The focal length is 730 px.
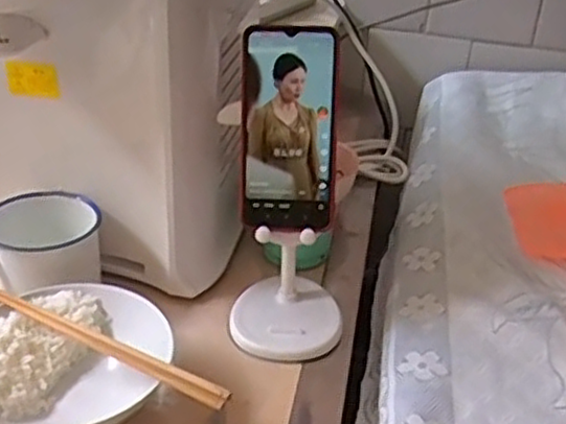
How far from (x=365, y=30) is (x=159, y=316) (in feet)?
2.11

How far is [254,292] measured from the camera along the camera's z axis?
0.67 metres

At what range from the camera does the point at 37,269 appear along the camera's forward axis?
61.5 cm

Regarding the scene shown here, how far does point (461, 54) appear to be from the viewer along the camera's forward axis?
3.406 ft

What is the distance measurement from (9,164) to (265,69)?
250 millimetres

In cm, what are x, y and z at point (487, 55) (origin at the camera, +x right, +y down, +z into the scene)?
(28.9, -22.1, 102.8)

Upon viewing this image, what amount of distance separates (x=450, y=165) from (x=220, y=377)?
16.19 inches

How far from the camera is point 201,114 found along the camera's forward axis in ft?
2.02

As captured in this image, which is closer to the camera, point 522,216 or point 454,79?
point 522,216

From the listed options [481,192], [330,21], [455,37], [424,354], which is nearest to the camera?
[424,354]

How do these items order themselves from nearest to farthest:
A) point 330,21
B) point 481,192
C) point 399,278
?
point 399,278 → point 481,192 → point 330,21

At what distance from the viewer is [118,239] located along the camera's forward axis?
0.67m

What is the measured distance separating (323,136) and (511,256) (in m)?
0.28

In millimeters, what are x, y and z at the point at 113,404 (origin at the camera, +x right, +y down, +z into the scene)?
(-125, 143, 538)

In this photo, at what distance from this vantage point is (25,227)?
64.6cm

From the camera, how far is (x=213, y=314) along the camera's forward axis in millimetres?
655

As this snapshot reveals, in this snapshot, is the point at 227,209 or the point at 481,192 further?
the point at 481,192

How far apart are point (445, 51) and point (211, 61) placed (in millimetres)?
535

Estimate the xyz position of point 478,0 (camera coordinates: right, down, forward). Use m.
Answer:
(0.268, -0.290, 0.996)

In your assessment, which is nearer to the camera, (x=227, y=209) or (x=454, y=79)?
(x=227, y=209)

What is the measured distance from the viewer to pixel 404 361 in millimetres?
612

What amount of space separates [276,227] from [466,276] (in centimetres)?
21.5

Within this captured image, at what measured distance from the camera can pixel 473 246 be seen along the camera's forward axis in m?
0.74
